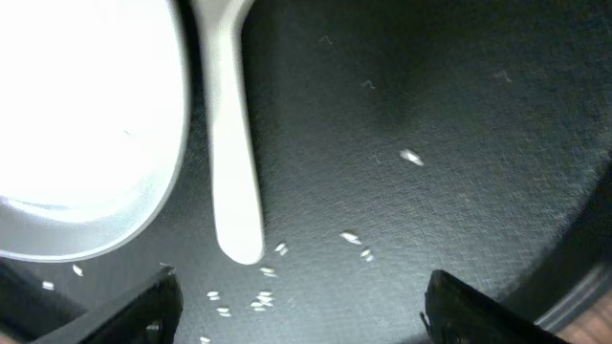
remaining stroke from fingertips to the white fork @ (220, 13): 2.1 in
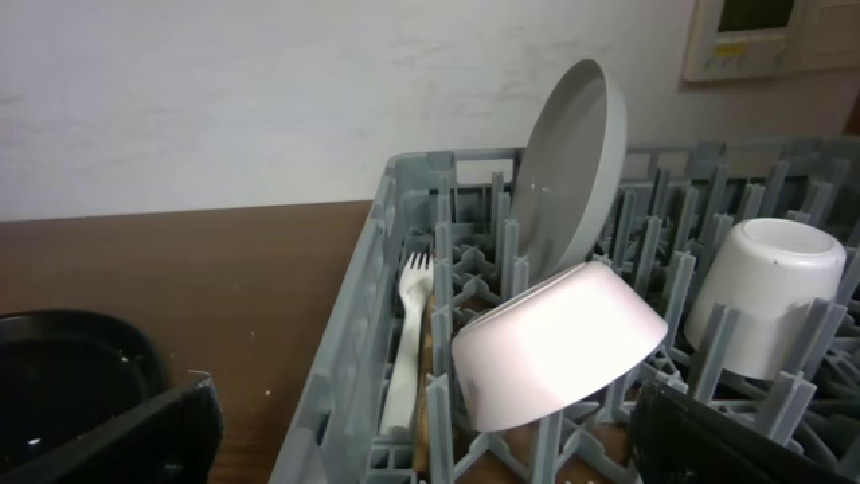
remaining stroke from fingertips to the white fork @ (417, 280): 8.9 in
